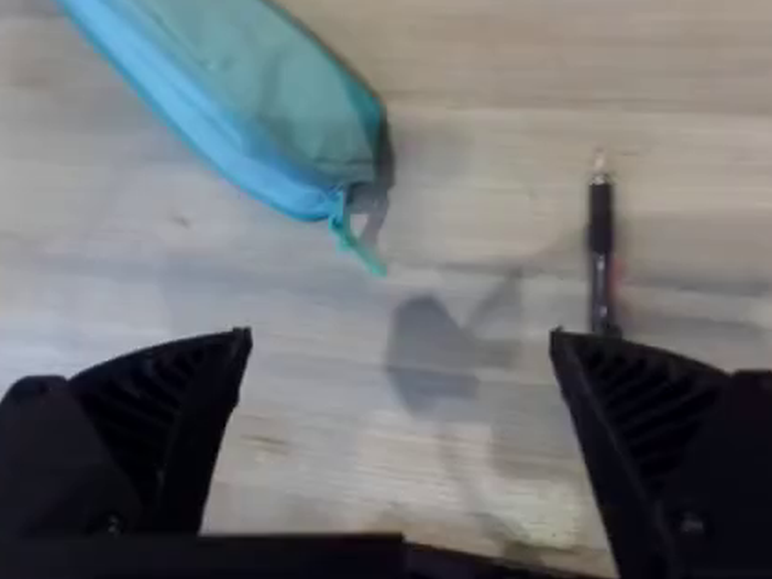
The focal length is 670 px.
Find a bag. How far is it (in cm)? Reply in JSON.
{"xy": [274, 112], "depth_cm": 29.9}
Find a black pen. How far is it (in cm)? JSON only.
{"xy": [600, 229], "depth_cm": 33.7}
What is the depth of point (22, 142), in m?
0.42
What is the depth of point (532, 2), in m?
0.35
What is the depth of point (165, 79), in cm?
29.4
